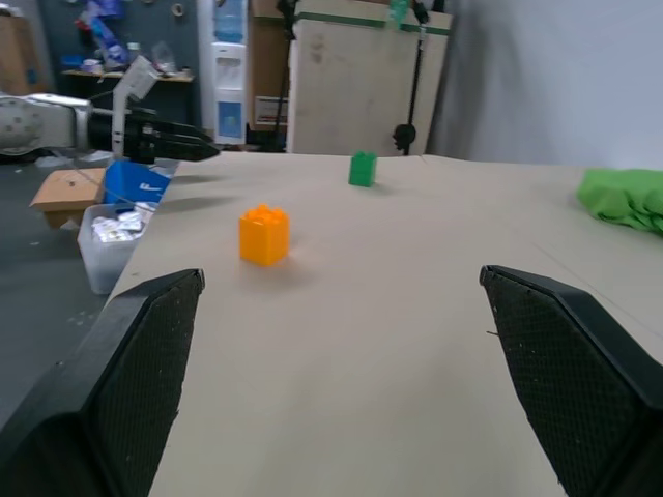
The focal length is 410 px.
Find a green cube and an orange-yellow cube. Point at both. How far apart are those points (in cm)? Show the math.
Green cube: pixel (363, 168), depth ≈ 57.0 cm
Orange-yellow cube: pixel (263, 225), depth ≈ 33.8 cm
Difference in the image plane ≈ 13.7 cm
Depth difference = 57.0 − 33.8 = 23.2 cm
Total distance = √(difference in the image plane² + depth difference²) = √(13.7² + 23.2²) = 26.9 cm
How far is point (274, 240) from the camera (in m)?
0.348
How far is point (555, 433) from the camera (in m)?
0.073
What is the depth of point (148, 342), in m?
0.070
